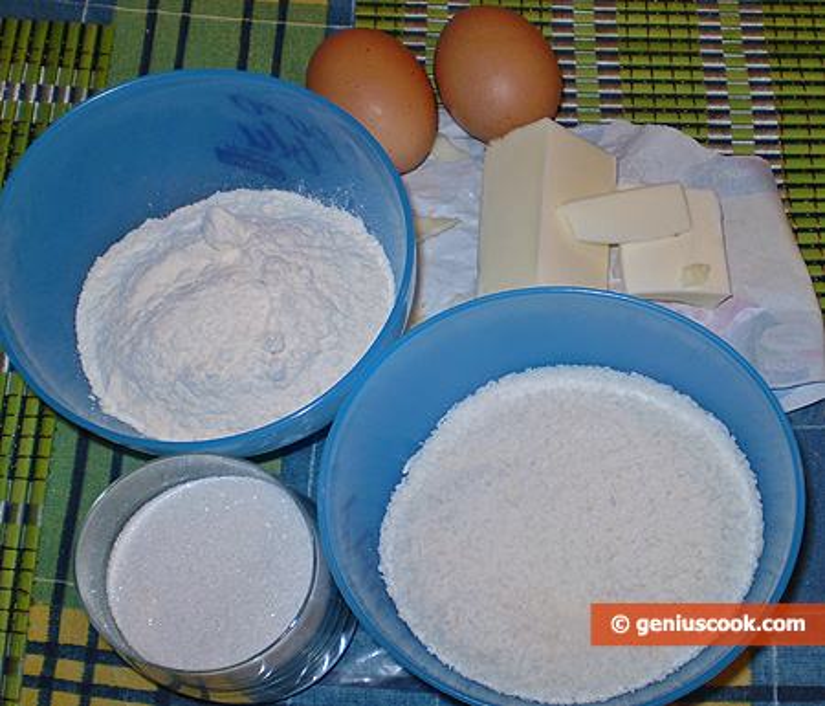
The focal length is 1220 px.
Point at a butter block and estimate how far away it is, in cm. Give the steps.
Location: (538, 209)
Edge pixels: (525, 286), (552, 121)
Size in pixels = √((552 − 525)² + (286 − 121)²) = 167 px
Actual size ≈ 6.0 cm
Depth = focal length × actual size / size in pixels = 1220 × 6.0 / 167 = 43.8 cm
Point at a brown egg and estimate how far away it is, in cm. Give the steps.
Location: (378, 90)
Edge pixels: (329, 37), (431, 147)
Size in pixels = √((431 − 329)² + (147 − 37)²) = 150 px
Actual size ≈ 5.5 cm
Depth = focal length × actual size / size in pixels = 1220 × 5.5 / 150 = 44.7 cm
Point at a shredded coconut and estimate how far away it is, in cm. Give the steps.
Location: (567, 527)
Edge pixels: (391, 596), (747, 461)
Size in pixels = √((747 − 391)² + (596 − 461)²) = 381 px
Actual size ≈ 12.1 cm
Depth = focal length × actual size / size in pixels = 1220 × 12.1 / 381 = 38.7 cm
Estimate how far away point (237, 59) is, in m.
0.49
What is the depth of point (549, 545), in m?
0.38
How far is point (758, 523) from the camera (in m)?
0.38
